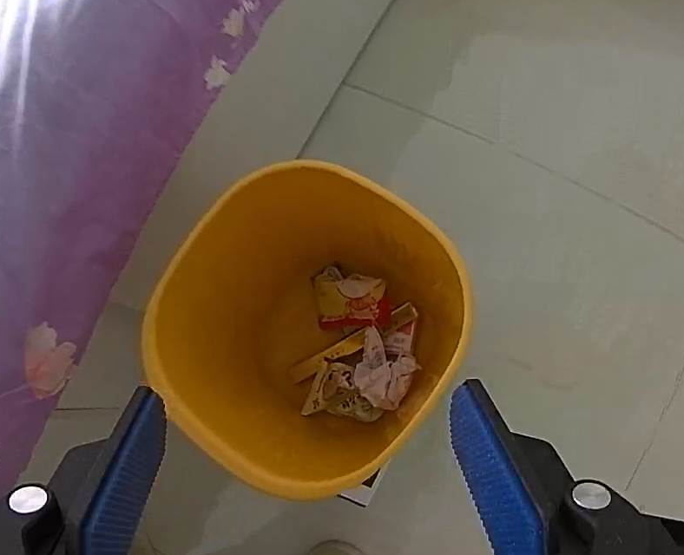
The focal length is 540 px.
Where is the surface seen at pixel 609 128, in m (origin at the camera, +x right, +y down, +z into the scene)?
(0.415, -0.224, 0.727)

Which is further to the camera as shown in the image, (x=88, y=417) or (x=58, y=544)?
(x=88, y=417)

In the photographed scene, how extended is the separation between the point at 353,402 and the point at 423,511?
0.803ft

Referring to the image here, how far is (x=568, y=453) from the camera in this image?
64.8 cm

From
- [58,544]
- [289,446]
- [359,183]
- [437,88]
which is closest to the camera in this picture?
[58,544]

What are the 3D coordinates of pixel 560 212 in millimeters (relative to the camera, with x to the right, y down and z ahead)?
(312, -90, 715)

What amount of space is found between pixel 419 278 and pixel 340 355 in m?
0.129

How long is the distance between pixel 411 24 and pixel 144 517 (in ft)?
2.934

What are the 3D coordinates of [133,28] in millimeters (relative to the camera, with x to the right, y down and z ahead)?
(-150, -180, 335)

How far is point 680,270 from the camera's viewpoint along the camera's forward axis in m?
0.669

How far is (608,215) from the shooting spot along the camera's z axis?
70.3cm

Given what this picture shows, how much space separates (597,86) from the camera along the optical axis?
29.27 inches

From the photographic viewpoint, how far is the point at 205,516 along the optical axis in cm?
70.6

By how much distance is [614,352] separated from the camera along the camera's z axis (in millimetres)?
665

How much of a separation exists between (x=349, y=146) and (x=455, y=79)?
0.661 ft

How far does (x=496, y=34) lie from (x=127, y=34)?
65.1 centimetres

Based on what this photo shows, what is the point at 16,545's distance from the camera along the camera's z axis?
6.5cm

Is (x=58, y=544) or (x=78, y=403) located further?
(x=78, y=403)

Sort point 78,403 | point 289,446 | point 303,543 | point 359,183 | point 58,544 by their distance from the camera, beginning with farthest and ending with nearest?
1. point 303,543
2. point 78,403
3. point 289,446
4. point 359,183
5. point 58,544

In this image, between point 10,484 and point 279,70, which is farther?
point 279,70

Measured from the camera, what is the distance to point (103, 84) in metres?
0.336

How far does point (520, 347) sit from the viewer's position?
2.257 ft

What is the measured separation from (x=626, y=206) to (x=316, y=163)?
54.6 centimetres
